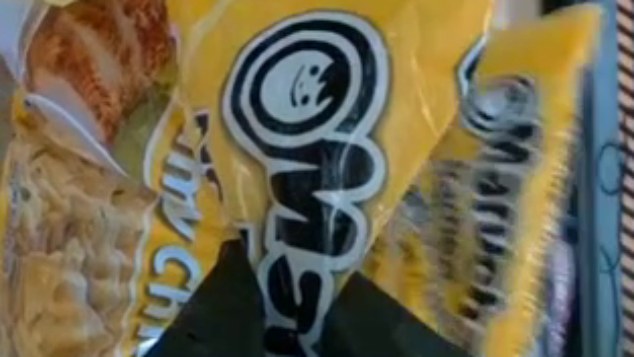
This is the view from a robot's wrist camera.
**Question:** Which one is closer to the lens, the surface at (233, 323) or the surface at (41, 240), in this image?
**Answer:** the surface at (233, 323)

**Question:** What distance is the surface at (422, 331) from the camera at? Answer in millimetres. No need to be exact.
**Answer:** 75 mm

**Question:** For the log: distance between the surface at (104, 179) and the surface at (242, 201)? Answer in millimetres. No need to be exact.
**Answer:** 43 mm

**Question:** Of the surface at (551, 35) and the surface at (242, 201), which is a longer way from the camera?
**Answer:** the surface at (551, 35)

